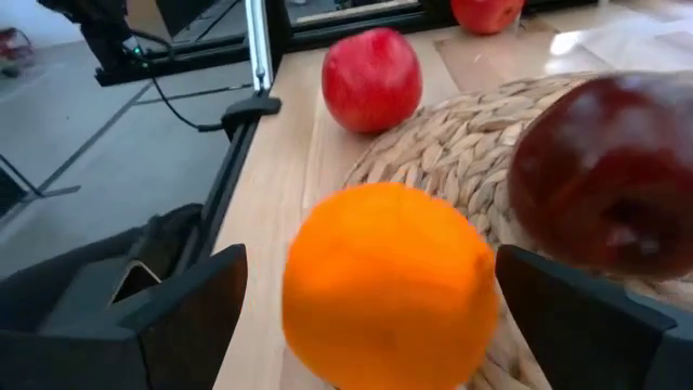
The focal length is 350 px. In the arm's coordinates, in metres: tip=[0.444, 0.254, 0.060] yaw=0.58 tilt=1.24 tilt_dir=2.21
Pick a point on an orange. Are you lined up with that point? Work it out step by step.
Orange: at (386, 287)
Spot straight below the gripper: (379, 255)
Gap right in the picture ≈ 0.001 m
Gap up in the picture ≈ -0.016 m
Picture right, in the arm's axes = (cos(yaw), sin(yaw)) = (cos(0.58), sin(0.58)) = (0.836, 0.548)
Picture up, in the arm's axes = (-sin(yaw), cos(yaw)) = (-0.548, 0.836)
Move = gap right × picture right + gap up × picture up = 0.001 × (0.836, 0.548) + (-0.016) × (-0.548, 0.836) = (0.010, -0.013) m
Goal = tip + move = (0.444, 0.254) + (0.010, -0.013) = (0.454, 0.241) m
Length of the move = √(0.010² + (-0.013)²) = 0.016 m
Lined up (within 0.02 m)? 0.016 < 0.02, so yes
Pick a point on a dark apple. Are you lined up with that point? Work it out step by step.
Dark apple: at (612, 178)
Spot straight below the gripper: (379, 255)
Gap right in the picture ≈ 0.079 m
Gap up in the picture ≈ 0.021 m
Picture right, in the arm's axes = (cos(yaw), sin(yaw)) = (cos(0.58), sin(0.58)) = (0.836, 0.548)
Picture up, in the arm's axes = (-sin(yaw), cos(yaw)) = (-0.548, 0.836)
Move = gap right × picture right + gap up × picture up = 0.079 × (0.836, 0.548) + 0.021 × (-0.548, 0.836) = (0.055, 0.061) m
Goal = tip + move = (0.444, 0.254) + (0.055, 0.061) = (0.499, 0.315) m
Length of the move = √(0.055² + 0.061²) = 0.082 m
Lined up (within 0.02 m)? 0.082 ≥ 0.02, so no
